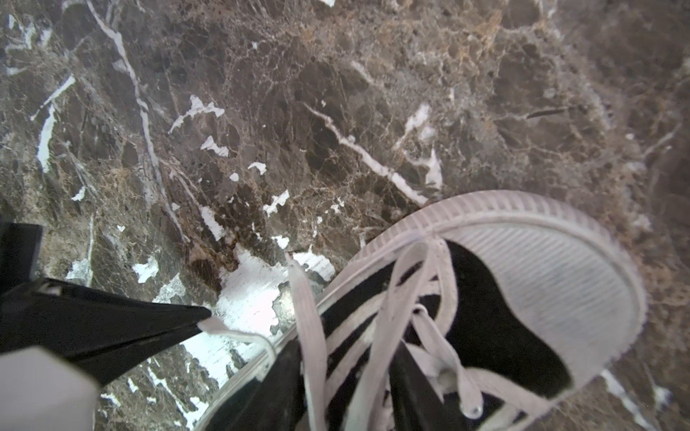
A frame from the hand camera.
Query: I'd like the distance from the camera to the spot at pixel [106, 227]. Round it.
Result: Somewhere near 7 inches.
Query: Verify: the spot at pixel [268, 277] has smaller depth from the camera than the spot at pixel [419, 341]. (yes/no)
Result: no
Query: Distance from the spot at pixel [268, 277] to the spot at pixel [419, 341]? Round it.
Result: 4 inches
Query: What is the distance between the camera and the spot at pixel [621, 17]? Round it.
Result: It's about 4 inches away.
